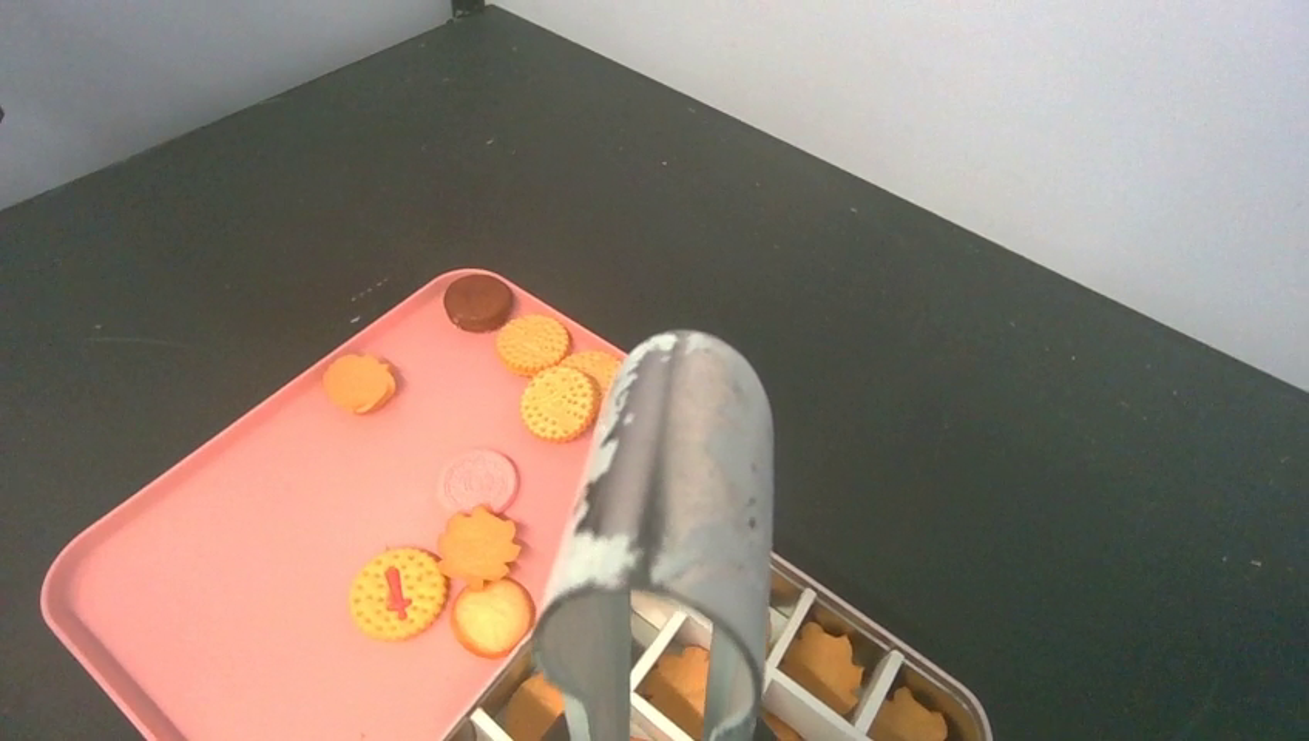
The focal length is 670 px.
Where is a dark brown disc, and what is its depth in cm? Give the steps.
Location: (479, 297)
Endpoints: (445, 303), (513, 303)
Span in pixels = 513 - 445 = 68 px
Real span: about 4.5 cm
Distance from the camera = focal length * real span / span in pixels = 670 * 4.5 / 68 = 44.3 cm
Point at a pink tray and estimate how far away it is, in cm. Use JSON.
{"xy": [198, 587], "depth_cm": 33.7}
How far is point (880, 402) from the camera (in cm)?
45.0
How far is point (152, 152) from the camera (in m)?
0.554
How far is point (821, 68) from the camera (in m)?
0.589
